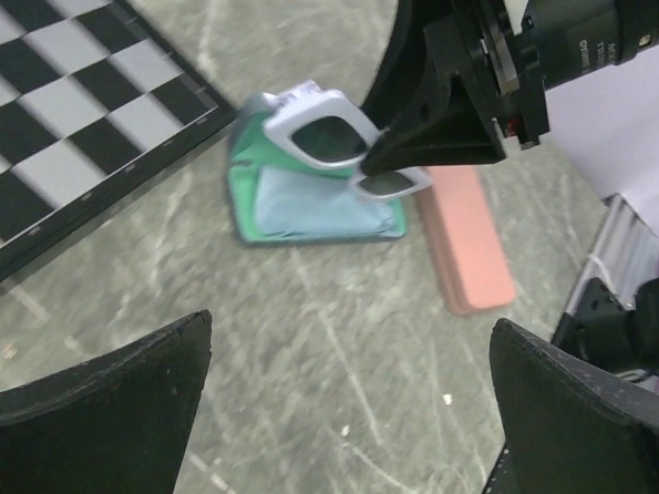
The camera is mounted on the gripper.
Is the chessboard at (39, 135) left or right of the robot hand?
left
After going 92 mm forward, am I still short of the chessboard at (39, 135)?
yep
